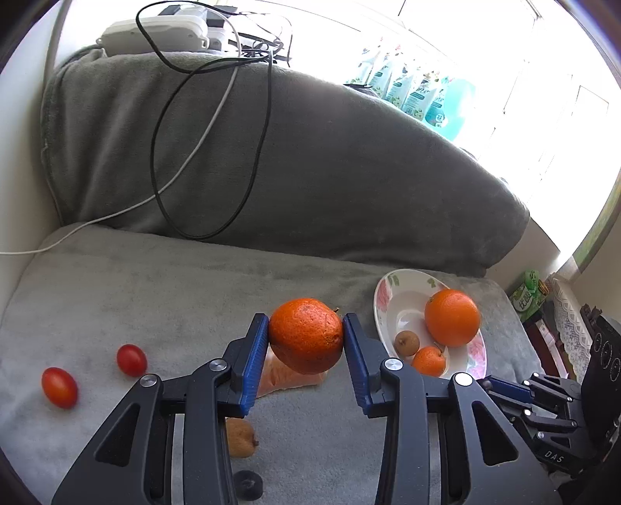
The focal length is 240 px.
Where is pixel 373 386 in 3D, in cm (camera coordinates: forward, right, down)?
(7.0, 2.3, 4.3)

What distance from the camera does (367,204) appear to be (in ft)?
0.92

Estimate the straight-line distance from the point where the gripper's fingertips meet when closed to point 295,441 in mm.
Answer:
103

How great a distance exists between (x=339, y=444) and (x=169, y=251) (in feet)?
0.79

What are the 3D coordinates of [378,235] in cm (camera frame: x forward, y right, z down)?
(32.0, 10.0, -3.0)

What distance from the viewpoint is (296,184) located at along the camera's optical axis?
244 mm

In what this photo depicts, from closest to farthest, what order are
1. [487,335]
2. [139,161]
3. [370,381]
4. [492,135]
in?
[370,381]
[139,161]
[487,335]
[492,135]

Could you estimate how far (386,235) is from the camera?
12.71 inches

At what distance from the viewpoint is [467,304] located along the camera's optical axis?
0.728 ft

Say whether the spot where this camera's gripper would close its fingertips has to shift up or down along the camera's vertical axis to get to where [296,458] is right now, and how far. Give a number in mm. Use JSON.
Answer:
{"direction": "down", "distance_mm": 113}

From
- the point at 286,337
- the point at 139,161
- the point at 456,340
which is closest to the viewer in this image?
the point at 286,337

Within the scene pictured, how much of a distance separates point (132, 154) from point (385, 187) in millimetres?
282

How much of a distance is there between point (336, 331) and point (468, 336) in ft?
0.70

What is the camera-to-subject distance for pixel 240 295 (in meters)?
0.22

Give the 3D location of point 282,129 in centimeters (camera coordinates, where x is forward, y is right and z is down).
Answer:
(19.9, -2.2, -11.9)

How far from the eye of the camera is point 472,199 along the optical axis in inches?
11.75

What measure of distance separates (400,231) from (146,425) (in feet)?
1.12

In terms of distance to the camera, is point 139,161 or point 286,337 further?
point 139,161

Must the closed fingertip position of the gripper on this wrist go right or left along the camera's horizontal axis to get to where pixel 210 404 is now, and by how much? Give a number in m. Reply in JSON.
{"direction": "left", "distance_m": 0.028}

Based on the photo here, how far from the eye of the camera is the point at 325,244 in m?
0.31

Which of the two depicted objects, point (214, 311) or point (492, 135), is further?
point (492, 135)

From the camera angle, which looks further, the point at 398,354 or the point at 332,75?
the point at 332,75

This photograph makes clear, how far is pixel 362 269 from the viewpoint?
0.30 m

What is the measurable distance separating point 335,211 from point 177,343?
21.9cm

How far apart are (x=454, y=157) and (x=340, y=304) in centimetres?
23.7

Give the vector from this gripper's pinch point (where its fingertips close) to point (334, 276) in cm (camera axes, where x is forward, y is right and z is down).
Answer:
(14.7, 3.4, -1.3)

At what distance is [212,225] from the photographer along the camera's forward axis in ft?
0.85
